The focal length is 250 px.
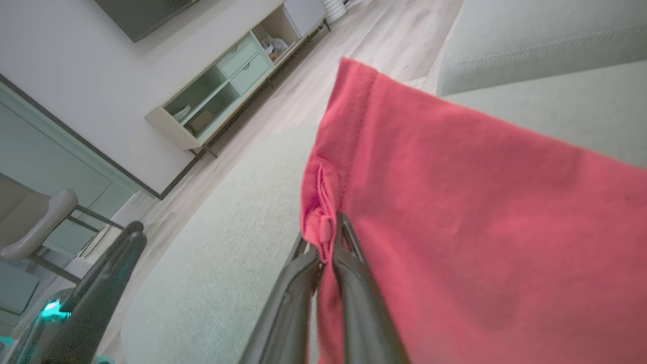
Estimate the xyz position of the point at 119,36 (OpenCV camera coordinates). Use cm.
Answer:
(-138.2, -111.9, 160.9)

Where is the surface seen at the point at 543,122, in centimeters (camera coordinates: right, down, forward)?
(17.9, -6.6, 19.8)

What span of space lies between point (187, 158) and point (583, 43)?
2294 millimetres

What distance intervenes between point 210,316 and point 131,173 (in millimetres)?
2034

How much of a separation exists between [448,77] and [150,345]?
60.6 cm

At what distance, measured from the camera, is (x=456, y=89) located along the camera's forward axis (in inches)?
16.58

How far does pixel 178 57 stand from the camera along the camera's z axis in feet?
6.161

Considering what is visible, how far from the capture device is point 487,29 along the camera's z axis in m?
0.391

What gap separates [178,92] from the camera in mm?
1798

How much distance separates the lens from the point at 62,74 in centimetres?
144.8

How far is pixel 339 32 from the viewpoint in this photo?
2.413m

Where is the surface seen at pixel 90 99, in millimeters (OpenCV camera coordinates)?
(-1528, -674, 1566)

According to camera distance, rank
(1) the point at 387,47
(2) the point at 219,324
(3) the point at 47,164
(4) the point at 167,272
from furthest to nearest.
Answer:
(3) the point at 47,164 → (1) the point at 387,47 → (4) the point at 167,272 → (2) the point at 219,324

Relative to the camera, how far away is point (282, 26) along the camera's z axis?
2346 millimetres

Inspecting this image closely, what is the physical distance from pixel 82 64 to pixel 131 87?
28.3 centimetres

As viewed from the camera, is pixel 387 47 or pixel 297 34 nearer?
pixel 387 47

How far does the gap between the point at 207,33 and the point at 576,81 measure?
2.495 m

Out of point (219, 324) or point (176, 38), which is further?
point (176, 38)

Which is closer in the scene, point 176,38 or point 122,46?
point 122,46

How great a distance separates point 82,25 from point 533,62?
2.325 m

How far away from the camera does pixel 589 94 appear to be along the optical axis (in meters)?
0.194

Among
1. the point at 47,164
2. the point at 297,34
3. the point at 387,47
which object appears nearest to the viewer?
the point at 387,47

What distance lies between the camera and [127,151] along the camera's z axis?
1.772 m
